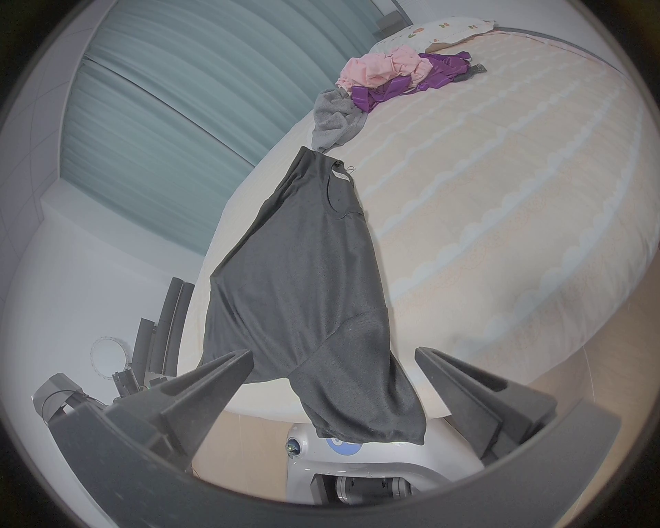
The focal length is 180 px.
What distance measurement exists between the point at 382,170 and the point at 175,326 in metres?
2.474

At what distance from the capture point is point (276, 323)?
10.15 inches

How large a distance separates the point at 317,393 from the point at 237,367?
138 millimetres

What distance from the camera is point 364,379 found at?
0.149m

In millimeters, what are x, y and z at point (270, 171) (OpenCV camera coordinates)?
(-281, -430, 753)

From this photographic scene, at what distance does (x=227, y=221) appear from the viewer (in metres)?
0.954

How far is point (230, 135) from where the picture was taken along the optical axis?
120.9 cm

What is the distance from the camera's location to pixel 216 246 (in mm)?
871

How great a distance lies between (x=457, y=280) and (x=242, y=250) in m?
0.519

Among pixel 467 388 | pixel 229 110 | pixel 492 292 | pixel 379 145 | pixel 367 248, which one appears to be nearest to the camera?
pixel 467 388

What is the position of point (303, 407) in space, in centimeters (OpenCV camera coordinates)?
(-3.3, 17.1, 17.6)

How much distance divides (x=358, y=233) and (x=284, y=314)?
0.157 metres

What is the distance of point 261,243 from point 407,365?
1.302 feet

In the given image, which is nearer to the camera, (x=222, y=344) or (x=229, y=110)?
(x=222, y=344)

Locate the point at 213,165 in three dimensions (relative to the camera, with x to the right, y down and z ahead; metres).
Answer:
(-1.122, -0.937, 1.388)

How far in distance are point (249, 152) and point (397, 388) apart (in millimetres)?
1832

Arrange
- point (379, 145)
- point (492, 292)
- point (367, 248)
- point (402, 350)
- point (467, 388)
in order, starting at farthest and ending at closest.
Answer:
point (379, 145), point (367, 248), point (402, 350), point (492, 292), point (467, 388)

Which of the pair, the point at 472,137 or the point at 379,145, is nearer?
the point at 472,137

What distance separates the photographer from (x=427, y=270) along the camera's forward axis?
0.515 feet

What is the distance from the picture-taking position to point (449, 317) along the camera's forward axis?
129 millimetres

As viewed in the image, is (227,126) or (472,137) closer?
(472,137)

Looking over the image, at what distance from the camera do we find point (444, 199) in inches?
6.61

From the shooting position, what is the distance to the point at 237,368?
7.4 cm
